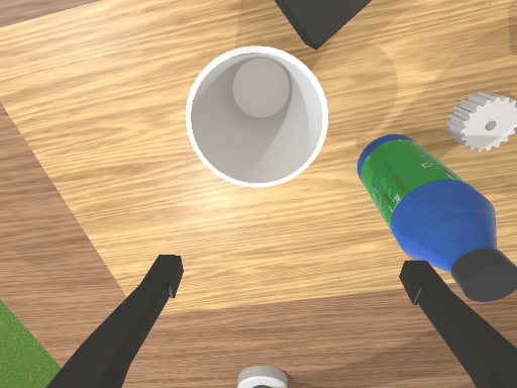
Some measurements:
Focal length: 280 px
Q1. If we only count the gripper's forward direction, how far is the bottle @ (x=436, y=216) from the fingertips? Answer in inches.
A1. 2.5

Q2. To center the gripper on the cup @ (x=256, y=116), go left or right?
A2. left

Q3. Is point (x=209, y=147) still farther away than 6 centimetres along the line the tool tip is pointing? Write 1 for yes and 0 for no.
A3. 1

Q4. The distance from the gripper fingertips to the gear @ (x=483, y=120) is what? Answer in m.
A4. 0.242

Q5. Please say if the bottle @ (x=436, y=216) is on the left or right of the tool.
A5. right

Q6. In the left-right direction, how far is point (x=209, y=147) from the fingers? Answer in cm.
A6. left: 4.9

